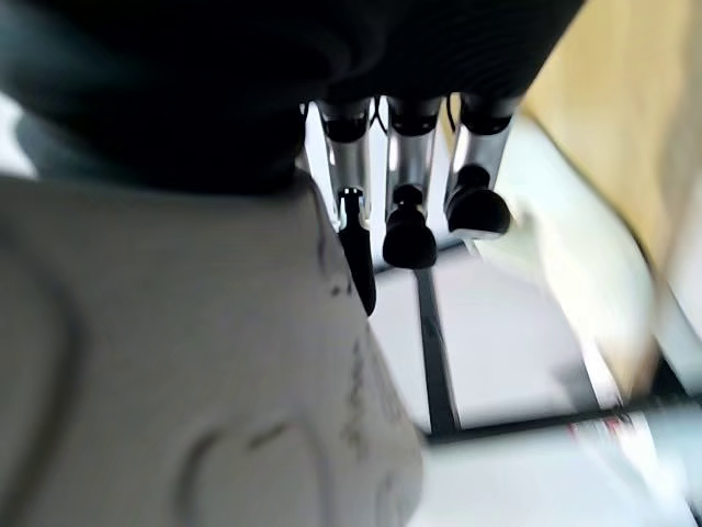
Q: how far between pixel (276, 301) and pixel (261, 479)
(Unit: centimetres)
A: 3.4 cm
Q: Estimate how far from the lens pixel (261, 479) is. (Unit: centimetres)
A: 6.6 cm
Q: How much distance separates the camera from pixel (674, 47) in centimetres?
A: 12.1 cm
